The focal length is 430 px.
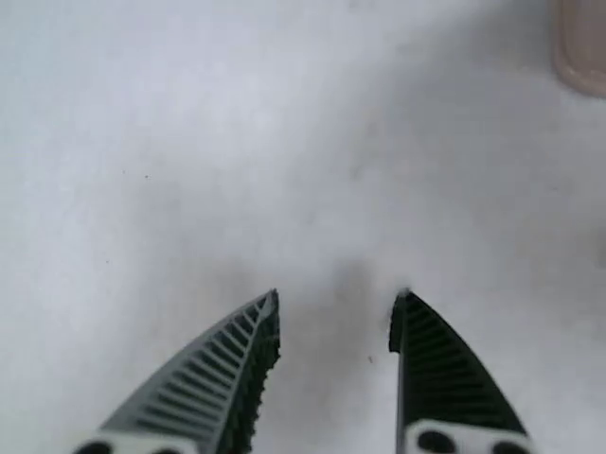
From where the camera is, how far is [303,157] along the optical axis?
159mm

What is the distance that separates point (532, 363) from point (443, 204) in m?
0.053

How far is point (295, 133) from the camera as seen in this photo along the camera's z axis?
16.3cm

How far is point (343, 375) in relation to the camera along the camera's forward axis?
137 millimetres

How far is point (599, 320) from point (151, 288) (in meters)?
0.150

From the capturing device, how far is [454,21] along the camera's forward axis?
0.153 meters

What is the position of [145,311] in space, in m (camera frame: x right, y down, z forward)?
(-0.061, 0.033, 0.166)

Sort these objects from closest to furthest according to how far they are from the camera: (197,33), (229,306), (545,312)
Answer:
1. (545,312)
2. (229,306)
3. (197,33)

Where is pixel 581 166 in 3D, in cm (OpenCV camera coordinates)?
(8.4, -1.8, 12.9)

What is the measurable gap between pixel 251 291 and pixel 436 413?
89 millimetres

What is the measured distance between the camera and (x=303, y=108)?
16.4 centimetres

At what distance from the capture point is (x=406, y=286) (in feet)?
0.449

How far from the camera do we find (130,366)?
0.162 m

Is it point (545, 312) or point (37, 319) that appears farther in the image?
point (37, 319)

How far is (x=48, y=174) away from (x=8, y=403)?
0.100 metres

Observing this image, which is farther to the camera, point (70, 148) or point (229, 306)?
point (70, 148)

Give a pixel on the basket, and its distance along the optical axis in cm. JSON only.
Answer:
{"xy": [579, 47], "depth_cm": 12.3}

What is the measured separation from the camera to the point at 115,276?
174 millimetres
